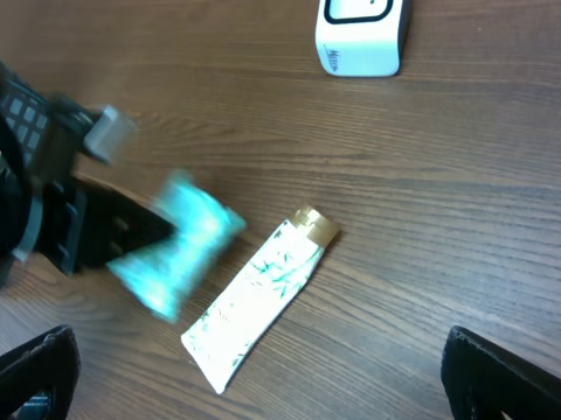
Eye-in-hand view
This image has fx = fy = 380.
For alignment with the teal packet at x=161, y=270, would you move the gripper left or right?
left
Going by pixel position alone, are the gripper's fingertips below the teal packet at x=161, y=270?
yes
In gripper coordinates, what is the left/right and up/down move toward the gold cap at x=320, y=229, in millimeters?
right 59mm, down 100mm
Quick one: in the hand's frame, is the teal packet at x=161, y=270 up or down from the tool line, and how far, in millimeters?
down 142mm
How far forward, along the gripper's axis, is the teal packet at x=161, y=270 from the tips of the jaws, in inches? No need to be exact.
10in
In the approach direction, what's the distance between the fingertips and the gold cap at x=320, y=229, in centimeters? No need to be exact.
26cm
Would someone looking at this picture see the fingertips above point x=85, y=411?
yes
